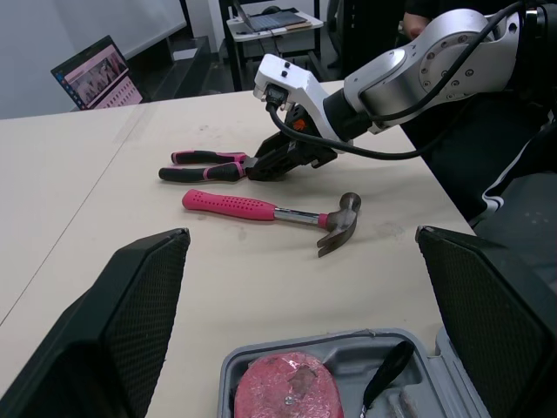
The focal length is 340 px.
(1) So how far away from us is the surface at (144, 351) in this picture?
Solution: approx. 7.0 cm
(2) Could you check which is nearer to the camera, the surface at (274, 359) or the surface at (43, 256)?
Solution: the surface at (274, 359)
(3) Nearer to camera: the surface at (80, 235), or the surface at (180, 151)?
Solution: the surface at (80, 235)
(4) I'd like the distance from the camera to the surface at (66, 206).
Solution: approx. 39.3 cm
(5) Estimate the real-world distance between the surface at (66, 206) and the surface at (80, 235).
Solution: approx. 6.6 cm
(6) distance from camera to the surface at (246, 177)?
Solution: approx. 39.9 cm
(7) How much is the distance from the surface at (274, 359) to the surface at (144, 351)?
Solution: approx. 13.6 cm
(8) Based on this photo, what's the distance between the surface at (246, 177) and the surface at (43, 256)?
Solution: approx. 22.2 cm
